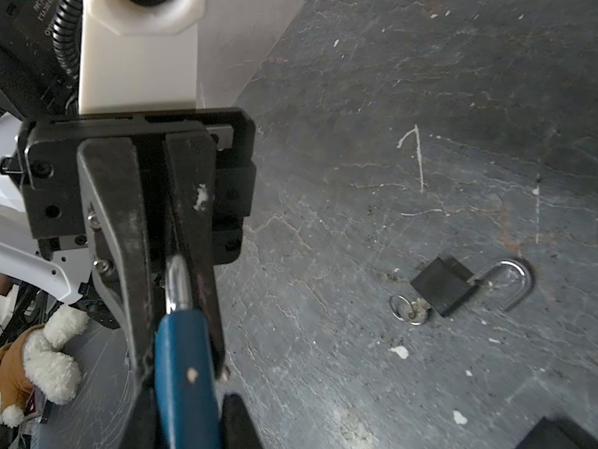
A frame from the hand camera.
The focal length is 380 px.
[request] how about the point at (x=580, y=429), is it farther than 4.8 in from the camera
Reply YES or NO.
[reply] YES
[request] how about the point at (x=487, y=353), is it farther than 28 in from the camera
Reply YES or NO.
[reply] NO
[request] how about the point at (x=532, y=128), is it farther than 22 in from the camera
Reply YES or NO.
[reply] NO
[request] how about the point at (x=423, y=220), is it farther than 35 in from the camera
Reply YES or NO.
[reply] NO
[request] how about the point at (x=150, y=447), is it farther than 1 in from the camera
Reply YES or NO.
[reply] YES
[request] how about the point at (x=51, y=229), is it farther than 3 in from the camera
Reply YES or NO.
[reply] YES
